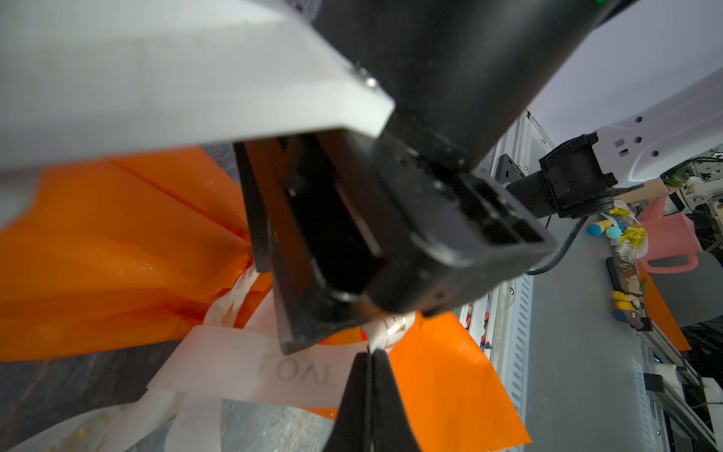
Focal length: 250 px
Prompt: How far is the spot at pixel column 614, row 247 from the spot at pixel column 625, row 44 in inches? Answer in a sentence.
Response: The distance of the spot at pixel column 614, row 247 from the spot at pixel column 625, row 44 is about 16.3 inches.

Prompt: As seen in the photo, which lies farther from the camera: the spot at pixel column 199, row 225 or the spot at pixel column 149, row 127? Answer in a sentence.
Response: Between the spot at pixel column 199, row 225 and the spot at pixel column 149, row 127, the one lying at greater depth is the spot at pixel column 199, row 225.

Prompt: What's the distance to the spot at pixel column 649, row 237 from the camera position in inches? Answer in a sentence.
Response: The camera is separated from the spot at pixel column 649, row 237 by 25.0 inches.

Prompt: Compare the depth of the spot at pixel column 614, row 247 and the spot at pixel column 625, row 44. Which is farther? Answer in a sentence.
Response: Seen from the camera, of the spot at pixel column 614, row 247 and the spot at pixel column 625, row 44 the further one is the spot at pixel column 614, row 247.

